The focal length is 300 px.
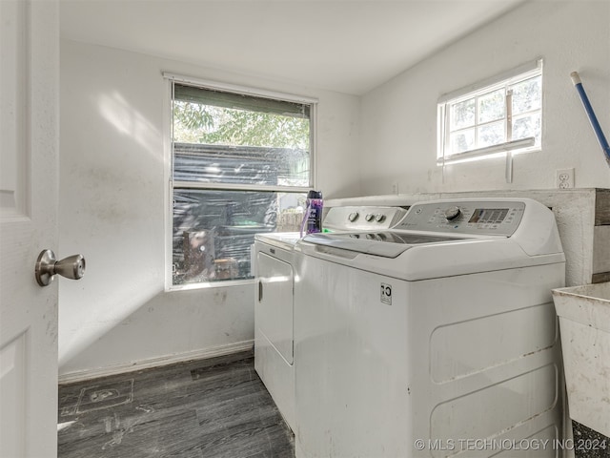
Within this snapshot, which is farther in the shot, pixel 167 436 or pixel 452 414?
pixel 167 436

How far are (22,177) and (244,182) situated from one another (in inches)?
78.8

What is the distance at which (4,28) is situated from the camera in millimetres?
479

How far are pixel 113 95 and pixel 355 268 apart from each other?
2136mm

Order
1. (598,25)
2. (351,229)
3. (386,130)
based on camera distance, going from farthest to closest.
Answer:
(386,130)
(351,229)
(598,25)

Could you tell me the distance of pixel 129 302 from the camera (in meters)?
2.15

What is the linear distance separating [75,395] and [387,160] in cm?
276

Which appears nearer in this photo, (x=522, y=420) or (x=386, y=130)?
(x=522, y=420)

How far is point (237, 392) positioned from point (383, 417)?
53.1 inches

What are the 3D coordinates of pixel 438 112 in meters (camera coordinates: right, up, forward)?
(0.94, 0.82, 2.13)

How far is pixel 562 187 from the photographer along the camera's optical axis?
4.78 ft

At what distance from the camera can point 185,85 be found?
91.4 inches

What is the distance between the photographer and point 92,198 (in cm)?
206

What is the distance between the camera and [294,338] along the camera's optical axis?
1.41 meters

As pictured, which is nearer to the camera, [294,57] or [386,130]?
[294,57]

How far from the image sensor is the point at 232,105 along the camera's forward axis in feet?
8.14

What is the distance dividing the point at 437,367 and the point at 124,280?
211 centimetres

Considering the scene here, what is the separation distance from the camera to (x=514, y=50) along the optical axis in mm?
1675

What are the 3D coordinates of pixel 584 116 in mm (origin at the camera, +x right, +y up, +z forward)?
(1284, 514, 1396)

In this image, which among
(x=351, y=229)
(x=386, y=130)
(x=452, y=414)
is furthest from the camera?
(x=386, y=130)

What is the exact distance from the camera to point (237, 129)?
8.20 feet

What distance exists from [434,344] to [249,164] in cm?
210

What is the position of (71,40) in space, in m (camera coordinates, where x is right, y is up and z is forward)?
(-1.53, 1.23, 1.98)
